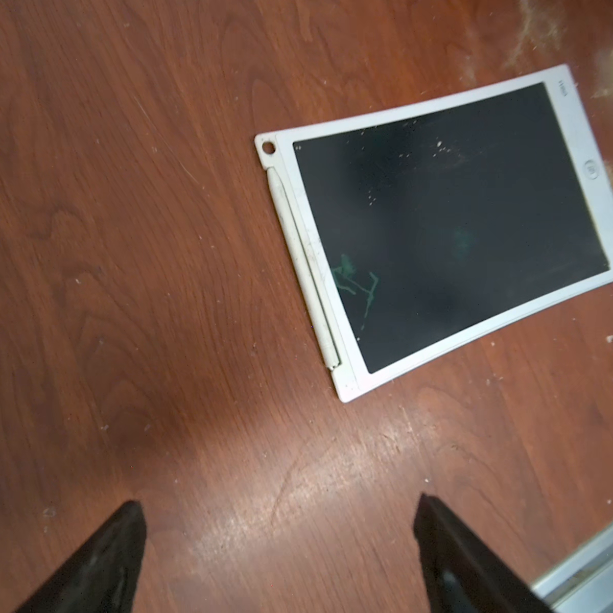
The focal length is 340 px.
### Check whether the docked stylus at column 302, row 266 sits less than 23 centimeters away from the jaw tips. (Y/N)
Y

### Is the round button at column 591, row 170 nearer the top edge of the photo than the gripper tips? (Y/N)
Y

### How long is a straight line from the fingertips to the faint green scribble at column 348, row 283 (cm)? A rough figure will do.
14

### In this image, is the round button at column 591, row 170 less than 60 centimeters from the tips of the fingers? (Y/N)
Y

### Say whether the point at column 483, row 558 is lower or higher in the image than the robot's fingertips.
lower

